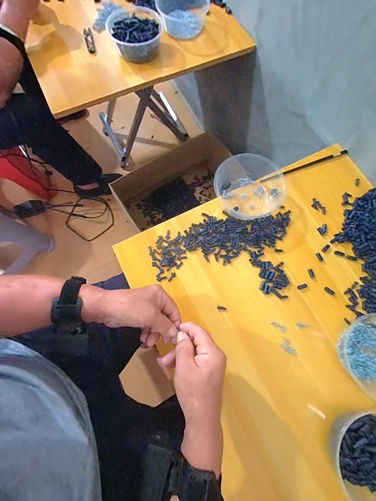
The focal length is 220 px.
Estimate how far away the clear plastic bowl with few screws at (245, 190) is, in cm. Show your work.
Opposite edges: (213, 186), (286, 186)
Physical size ≈ 15.6 cm
Size in pixels = 286 − 213 = 73 px
Depth = focal length × physical size / size in pixels = 220 × 15.6 / 73 = 47.0 cm
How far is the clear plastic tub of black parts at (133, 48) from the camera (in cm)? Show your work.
Opposite edges: (135, 6), (135, 63)
Physical size ≈ 16.1 cm
Size in pixels = 63 − 6 = 57 px
Depth = focal length × physical size / size in pixels = 220 × 16.1 / 57 = 62.1 cm
